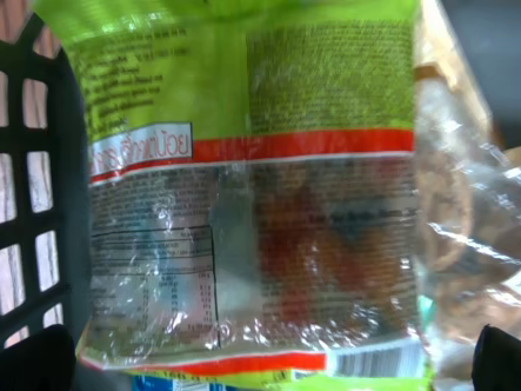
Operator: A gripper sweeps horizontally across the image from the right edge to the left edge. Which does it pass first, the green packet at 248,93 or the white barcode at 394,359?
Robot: the white barcode
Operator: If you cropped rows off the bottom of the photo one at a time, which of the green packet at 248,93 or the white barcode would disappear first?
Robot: the white barcode
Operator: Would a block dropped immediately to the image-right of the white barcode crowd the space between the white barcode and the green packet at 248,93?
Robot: no
